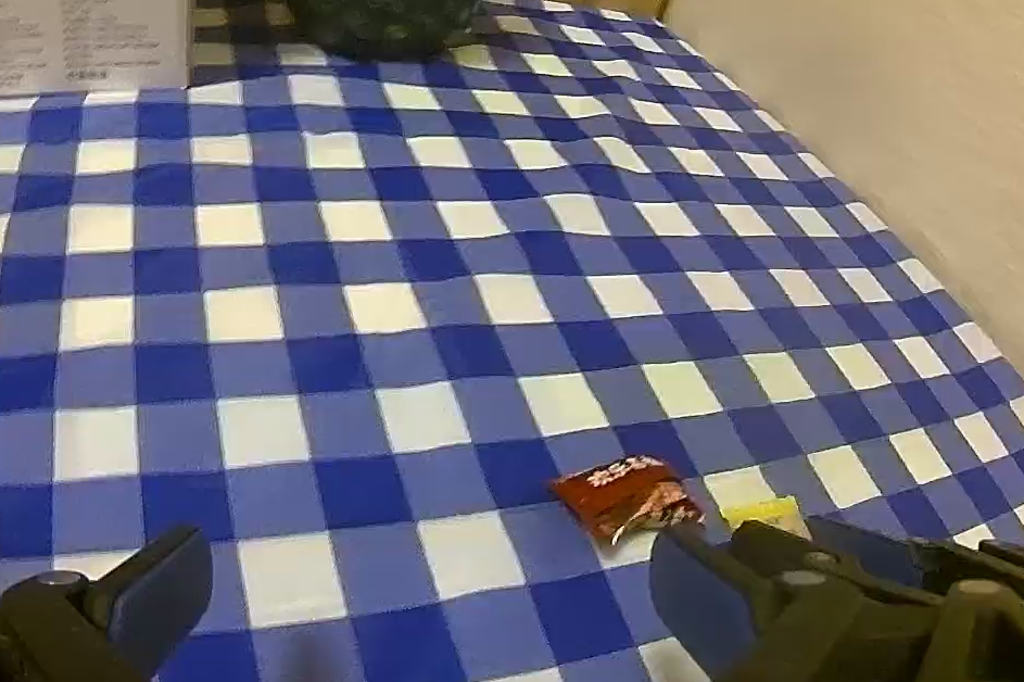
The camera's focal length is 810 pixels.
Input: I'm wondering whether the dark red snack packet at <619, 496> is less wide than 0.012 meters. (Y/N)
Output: N
